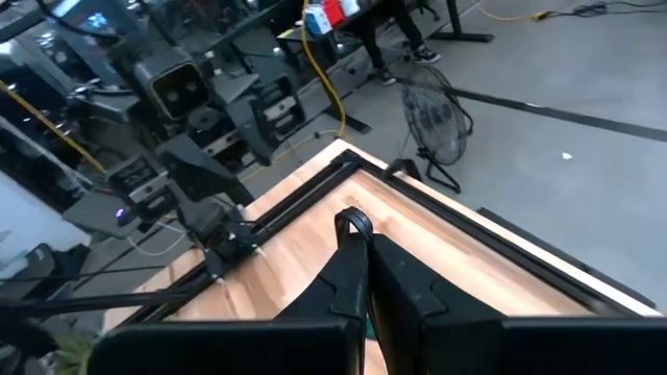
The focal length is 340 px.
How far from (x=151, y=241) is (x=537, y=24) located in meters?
3.604

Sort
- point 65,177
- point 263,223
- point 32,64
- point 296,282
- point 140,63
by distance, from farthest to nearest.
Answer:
point 65,177, point 32,64, point 263,223, point 296,282, point 140,63

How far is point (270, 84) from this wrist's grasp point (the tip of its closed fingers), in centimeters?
26.3

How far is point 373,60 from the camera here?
3.027m

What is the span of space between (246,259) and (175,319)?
0.191 m

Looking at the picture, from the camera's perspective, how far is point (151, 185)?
30.2 centimetres

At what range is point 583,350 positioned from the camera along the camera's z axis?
0.119 feet

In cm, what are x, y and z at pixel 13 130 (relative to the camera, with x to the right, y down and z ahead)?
(-274.4, -46.8, 281.0)

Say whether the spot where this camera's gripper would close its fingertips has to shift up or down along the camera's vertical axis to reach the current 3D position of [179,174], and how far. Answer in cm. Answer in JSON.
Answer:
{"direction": "up", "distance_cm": 2.9}

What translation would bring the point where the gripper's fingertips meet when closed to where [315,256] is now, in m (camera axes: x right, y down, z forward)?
(-0.061, 0.123, 0.573)

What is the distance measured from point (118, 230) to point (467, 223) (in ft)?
3.300

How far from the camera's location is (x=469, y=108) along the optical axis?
229.7 centimetres

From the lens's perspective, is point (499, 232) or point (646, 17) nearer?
point (499, 232)

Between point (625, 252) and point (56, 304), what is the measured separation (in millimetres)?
1685

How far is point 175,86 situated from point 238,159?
0.278 feet

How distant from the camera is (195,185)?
288 millimetres

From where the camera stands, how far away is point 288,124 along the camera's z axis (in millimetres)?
348

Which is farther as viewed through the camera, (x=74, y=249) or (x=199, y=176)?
(x=74, y=249)

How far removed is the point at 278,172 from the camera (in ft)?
9.022

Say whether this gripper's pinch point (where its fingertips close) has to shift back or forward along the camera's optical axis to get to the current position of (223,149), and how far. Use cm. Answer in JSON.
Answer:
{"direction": "forward", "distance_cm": 20.8}

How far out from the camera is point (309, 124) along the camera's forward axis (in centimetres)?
317.8

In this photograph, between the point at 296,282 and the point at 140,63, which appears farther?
the point at 296,282

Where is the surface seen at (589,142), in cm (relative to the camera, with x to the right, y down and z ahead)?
(123.5, -22.1, 166.4)

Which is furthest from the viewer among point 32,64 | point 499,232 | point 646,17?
point 32,64

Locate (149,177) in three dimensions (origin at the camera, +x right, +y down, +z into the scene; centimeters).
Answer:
(-17.0, -0.8, 29.9)

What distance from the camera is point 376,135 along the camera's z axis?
2.526 metres

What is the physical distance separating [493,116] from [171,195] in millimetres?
2181
